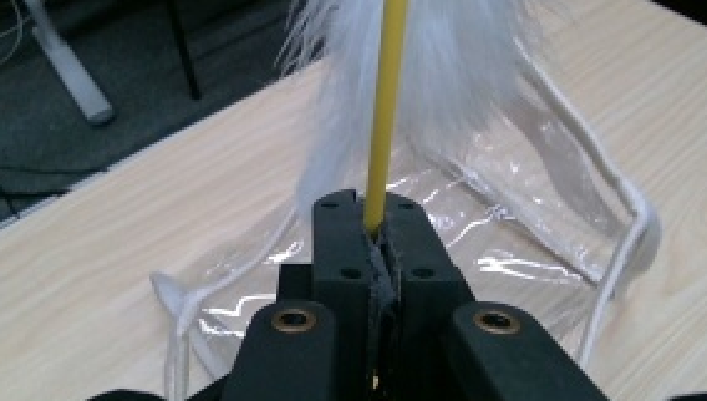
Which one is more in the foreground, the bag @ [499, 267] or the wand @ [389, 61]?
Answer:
The wand.
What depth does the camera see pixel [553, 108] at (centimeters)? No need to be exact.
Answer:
23 cm.
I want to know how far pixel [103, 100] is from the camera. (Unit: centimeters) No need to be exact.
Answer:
139 cm.
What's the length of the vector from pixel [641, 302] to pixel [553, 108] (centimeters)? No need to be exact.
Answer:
22 cm.
